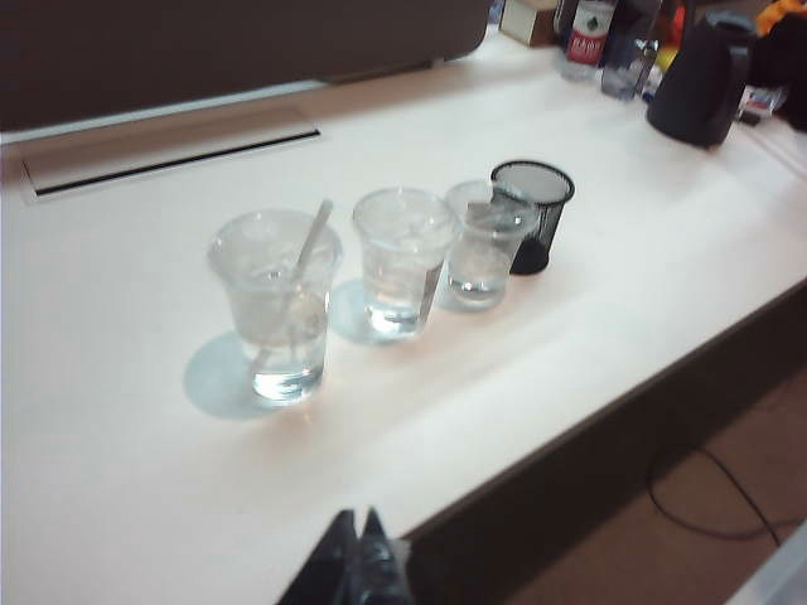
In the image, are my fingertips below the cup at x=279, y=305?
Yes.
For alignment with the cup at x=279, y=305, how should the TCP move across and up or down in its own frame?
Aligning the claw with the cup at x=279, y=305 in the tool frame takes 91 mm to the left and 121 mm down.
